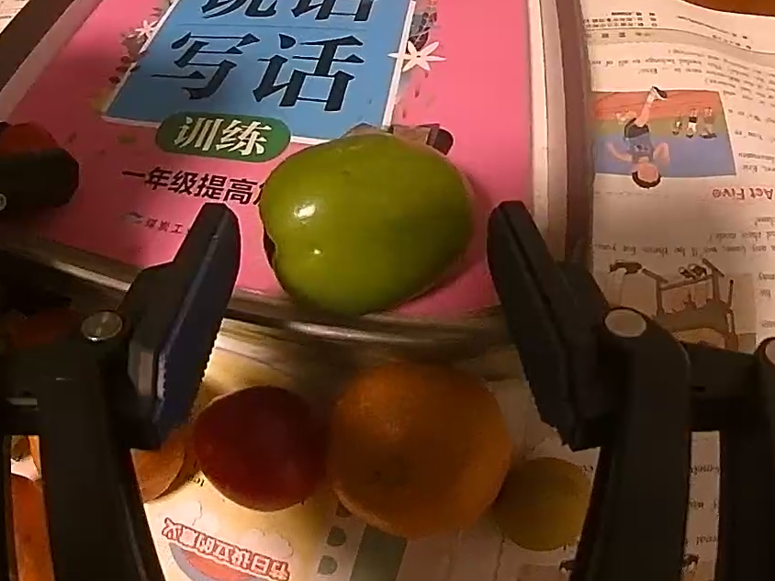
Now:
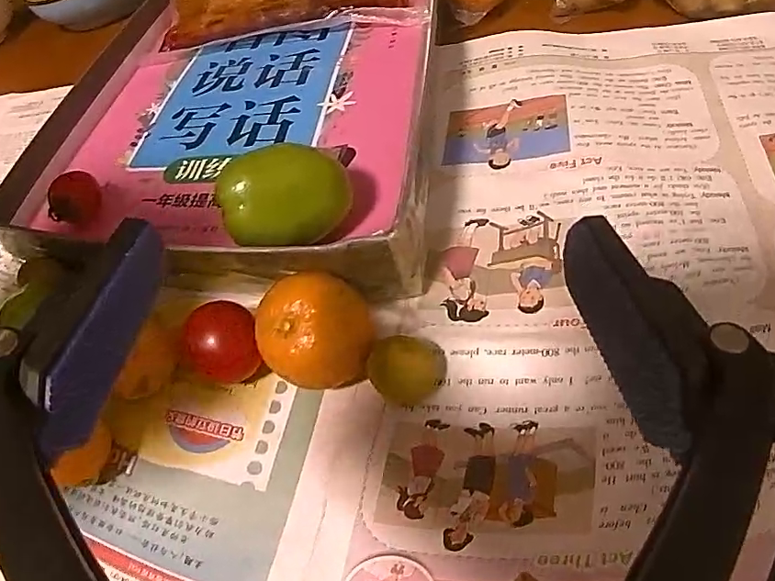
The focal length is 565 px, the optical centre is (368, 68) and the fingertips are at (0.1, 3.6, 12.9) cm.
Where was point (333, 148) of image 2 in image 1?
[419, 127]
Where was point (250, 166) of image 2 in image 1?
[329, 175]
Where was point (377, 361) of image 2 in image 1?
[517, 501]
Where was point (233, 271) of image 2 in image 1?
[278, 336]
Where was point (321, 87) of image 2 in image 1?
[392, 30]
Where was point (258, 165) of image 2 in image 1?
[345, 176]
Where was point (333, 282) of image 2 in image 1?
[456, 378]
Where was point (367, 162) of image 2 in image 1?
[472, 158]
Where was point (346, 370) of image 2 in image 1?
[469, 509]
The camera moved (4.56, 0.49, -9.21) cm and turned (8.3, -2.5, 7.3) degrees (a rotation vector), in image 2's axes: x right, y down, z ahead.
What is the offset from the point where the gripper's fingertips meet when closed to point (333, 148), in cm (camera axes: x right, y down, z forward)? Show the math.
Same point in image 1: (419, 127)
Lens distortion: small
Without the rotation = (419, 127) rotated by (-8.3, 2.5, -7.3) degrees = (458, 203)
Shift in x = 458 - 333 = 125 px
Pixels from centre = 458 - 368 = 90 px
Depth = (focal length * move right - pixels from centre * move ahead) / shift = (565 * 4.56 - 90 * (-9.21)) / 125 = (2576.4 - (-828.9)) / 125 = 3405.3 / 125 = 27.2 cm
Right of the camera = (x - centre x) * depth / focal length = (333 - 368) * 27.2 / 565 = -1.7 cm
Down from the camera = (y - centre y) * depth / focal length = (148 - 68) * 27.2 / 565 = 3.9 cm
Offset = (right, down, depth) - fingertips = (-1.7, 3.9, 27.2) - (0.1, 3.6, 12.9) = (-1.8, 0.3, 14.3) cm
Would closing now pinch that exact spot? no
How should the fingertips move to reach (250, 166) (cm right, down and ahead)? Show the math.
Same point in image 1: (329, 175)
Lens distortion: small
Without the rotation = (329, 175) rotated by (-8.3, 2.5, -7.3) degrees = (372, 265)
Shift in x = 372 - 250 = 122 px
Pixels from centre = 372 - 368 = 4 px
Depth = (focal length * move right - pixels from centre * move ahead) / shift = (565 * 4.56 - 4 * (-9.21)) / 122 = (2576.4 - (-36.84)) / 122 = 2613.24 / 122 = 21.4 cm
Right of the camera = (x - centre x) * depth / focal length = (250 - 368) * 21.4 / 565 = -4.5 cm
Down from the camera = (y - centre y) * depth / focal length = (166 - 68) * 21.4 / 565 = 3.7 cm
Offset = (right, down, depth) - fingertips = (-4.5, 3.7, 21.4) - (0.1, 3.6, 12.9) = (-4.6, 0.1, 8.5) cm
Would closing now pinch that exact spot? no
